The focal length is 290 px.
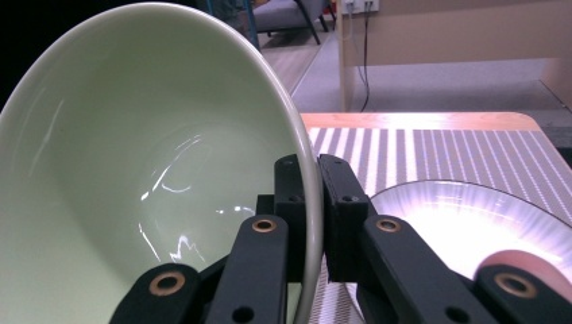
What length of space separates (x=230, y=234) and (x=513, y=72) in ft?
7.84

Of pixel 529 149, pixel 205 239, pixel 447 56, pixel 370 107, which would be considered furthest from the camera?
pixel 370 107

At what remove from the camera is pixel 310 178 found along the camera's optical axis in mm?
77

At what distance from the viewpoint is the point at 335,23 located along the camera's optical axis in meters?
3.44

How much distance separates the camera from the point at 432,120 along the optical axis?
0.43 meters

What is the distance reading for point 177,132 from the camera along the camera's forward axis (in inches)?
6.72

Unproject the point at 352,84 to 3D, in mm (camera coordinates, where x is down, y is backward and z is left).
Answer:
(-438, -1660, -382)

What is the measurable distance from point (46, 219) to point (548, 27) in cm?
165.1

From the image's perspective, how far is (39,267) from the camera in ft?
0.44

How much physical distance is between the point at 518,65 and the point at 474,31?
106.4 centimetres

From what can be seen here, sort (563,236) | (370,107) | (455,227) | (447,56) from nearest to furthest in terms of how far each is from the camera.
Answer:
(563,236) < (455,227) < (447,56) < (370,107)

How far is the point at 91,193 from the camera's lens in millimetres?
164

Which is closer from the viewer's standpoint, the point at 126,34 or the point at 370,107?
the point at 126,34

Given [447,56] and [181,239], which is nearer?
[181,239]

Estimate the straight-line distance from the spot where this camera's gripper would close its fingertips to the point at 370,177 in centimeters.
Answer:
25.9

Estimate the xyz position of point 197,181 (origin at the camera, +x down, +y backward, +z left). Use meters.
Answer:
(0.011, -0.169, 0.050)

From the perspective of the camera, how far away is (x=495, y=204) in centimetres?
26.4

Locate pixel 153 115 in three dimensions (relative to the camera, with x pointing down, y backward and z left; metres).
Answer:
(-0.026, -0.167, 0.075)

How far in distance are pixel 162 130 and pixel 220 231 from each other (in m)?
0.07

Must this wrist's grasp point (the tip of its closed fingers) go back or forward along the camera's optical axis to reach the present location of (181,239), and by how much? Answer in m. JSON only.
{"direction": "forward", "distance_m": 0.055}

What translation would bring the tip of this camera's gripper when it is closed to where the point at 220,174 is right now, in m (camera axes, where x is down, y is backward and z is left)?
(0.001, -0.053, 0.045)

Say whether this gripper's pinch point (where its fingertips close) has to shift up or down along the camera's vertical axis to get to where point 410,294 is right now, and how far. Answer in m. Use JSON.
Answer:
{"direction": "down", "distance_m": 0.017}

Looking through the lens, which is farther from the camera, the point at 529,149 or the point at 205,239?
the point at 529,149

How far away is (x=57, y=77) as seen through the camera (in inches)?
5.15

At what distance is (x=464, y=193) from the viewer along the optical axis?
27.7 cm

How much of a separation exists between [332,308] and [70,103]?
0.23 metres

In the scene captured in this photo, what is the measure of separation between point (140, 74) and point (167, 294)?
12.6 centimetres
